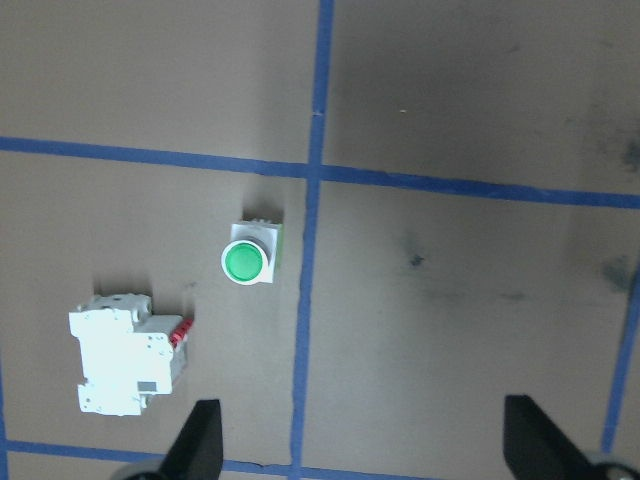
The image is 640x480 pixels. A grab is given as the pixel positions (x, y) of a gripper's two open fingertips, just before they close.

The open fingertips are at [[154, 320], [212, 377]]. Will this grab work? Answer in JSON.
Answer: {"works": false, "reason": "finger_hits_object"}

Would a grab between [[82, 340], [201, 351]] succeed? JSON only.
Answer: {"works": true}

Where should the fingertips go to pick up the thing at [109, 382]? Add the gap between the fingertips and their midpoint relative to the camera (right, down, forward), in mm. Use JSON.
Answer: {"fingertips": [[148, 289], [154, 402]], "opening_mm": 90, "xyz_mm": [-130, 82, 344]}

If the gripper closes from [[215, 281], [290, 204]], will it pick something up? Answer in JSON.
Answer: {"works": true}

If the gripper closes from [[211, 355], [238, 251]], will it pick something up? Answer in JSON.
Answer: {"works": false, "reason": "finger_hits_object"}

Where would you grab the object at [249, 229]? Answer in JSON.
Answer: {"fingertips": [[215, 247], [292, 252]]}

